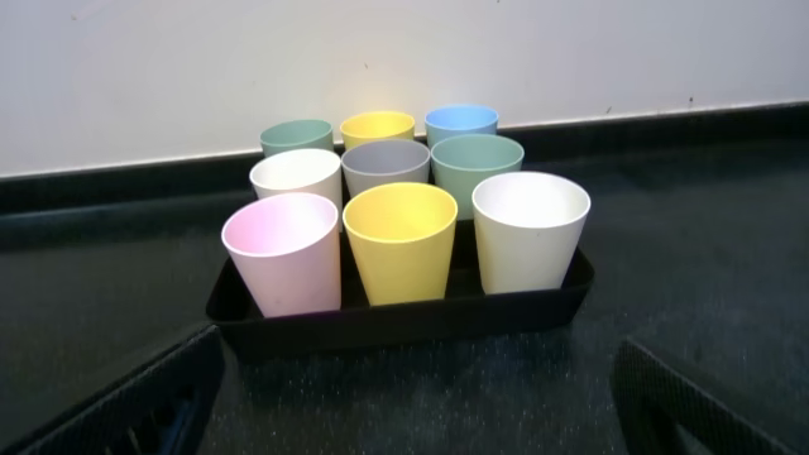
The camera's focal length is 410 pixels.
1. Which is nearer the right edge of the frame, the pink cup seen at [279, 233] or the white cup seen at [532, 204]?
the white cup
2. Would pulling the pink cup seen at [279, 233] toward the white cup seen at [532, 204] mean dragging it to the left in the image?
no
